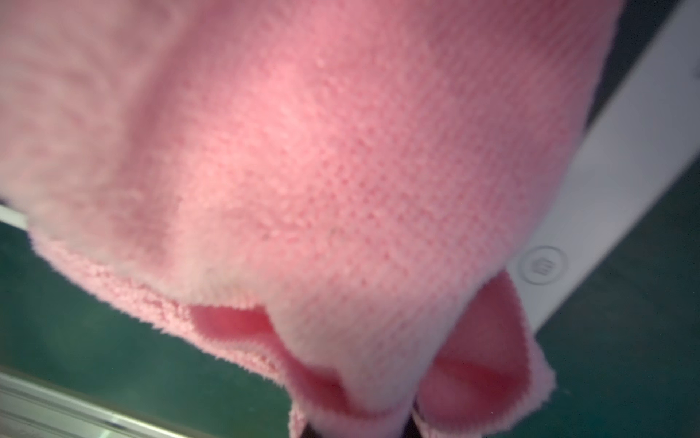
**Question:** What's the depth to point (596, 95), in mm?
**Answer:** 64

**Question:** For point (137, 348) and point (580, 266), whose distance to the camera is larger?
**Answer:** point (137, 348)

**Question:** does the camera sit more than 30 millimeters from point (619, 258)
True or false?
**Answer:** True.

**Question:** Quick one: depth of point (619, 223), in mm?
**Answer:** 75

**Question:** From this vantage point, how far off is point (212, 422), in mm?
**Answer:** 150

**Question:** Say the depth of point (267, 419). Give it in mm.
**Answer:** 142

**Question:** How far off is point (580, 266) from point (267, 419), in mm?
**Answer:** 167

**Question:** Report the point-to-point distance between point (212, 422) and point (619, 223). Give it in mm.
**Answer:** 216

